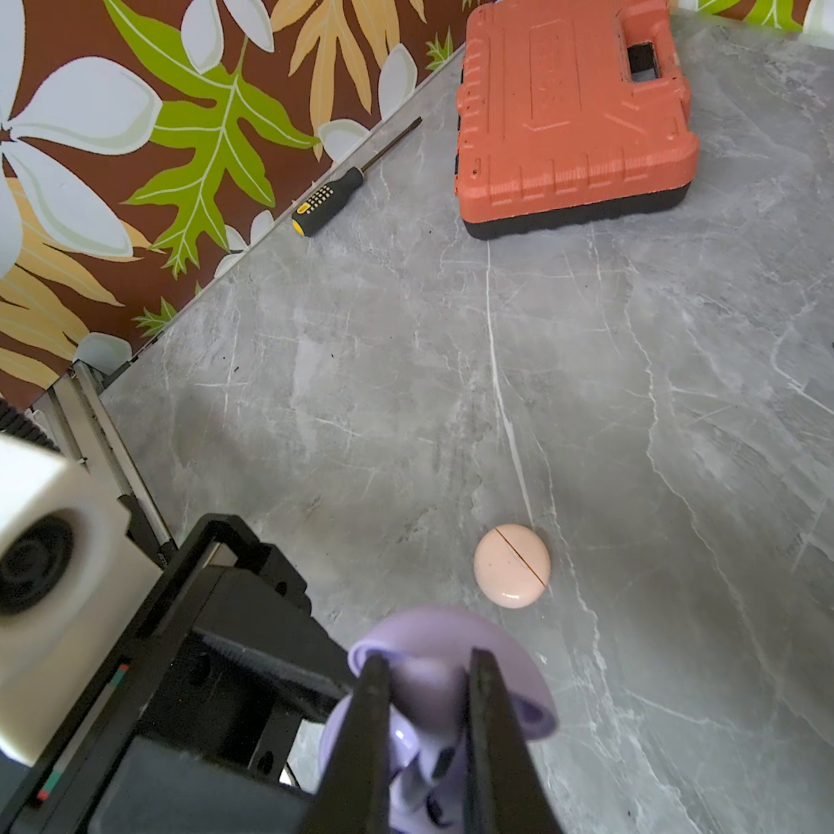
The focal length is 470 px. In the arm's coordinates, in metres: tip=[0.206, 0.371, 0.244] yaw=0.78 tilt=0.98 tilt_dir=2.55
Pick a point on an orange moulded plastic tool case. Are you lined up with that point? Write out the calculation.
Orange moulded plastic tool case: pixel (568, 107)
Spot straight below the gripper: (419, 682)
Error right in the image: about 0.085 m
Error up in the image: about 0.409 m
Image right, in the arm's axes = (cos(yaw), sin(yaw)) = (cos(0.78), sin(0.78)) = (0.711, 0.703)
Image up, in the arm's axes = (-sin(yaw), cos(yaw)) = (-0.703, 0.711)
Move = error right * image right + error up * image up = 0.085 * (0.711, 0.703) + 0.409 * (-0.703, 0.711) = (-0.227, 0.351) m
Goal = tip + move = (0.206, 0.371) + (-0.227, 0.351) = (-0.021, 0.722) m
Length of the move = sqrt((-0.227)^2 + 0.351^2) = 0.418 m
Lined up (within 0.02 m)? 0.418 >= 0.02, so no
